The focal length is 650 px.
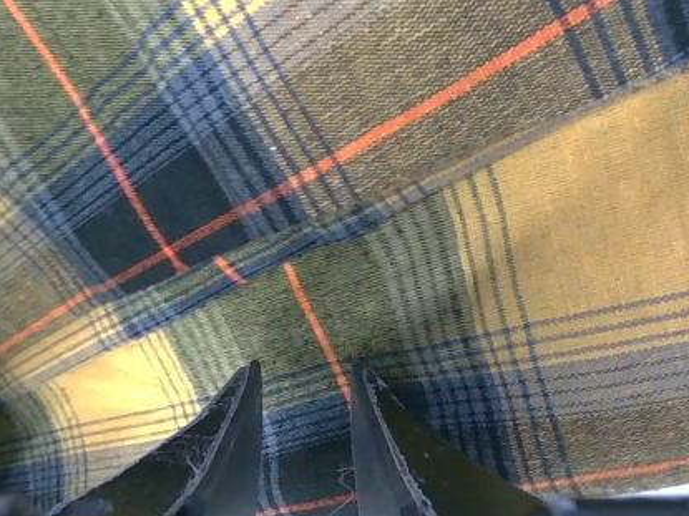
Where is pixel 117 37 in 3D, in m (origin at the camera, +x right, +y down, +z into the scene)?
(-0.042, -0.040, 0.119)

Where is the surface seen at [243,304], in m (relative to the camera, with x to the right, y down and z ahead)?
(-0.024, 0.011, 0.151)

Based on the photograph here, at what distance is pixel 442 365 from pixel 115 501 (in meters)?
0.085

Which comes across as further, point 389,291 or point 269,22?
point 389,291

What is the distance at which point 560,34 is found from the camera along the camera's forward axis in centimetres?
10.8

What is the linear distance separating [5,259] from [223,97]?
0.073 metres

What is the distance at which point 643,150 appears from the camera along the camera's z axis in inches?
4.66

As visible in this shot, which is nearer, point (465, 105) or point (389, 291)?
point (465, 105)

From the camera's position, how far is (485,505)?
72 millimetres

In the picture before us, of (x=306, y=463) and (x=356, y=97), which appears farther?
(x=306, y=463)

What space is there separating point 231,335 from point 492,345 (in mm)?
61

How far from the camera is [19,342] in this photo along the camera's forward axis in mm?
167

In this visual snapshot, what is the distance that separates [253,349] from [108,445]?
56 millimetres

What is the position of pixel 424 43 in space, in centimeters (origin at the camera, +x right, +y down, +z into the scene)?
(1.3, -3.5, 11.0)

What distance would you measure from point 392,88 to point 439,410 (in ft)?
0.234

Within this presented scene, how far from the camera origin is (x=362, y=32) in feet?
0.360

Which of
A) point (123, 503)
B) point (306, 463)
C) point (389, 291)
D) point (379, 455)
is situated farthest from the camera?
point (306, 463)

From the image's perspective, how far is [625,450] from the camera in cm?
13.1

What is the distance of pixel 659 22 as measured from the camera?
10.7 centimetres

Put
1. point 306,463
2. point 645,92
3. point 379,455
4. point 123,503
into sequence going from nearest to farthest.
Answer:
point 123,503
point 379,455
point 645,92
point 306,463

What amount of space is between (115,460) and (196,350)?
45mm

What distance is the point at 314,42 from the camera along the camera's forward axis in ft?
0.366

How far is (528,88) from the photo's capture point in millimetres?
114
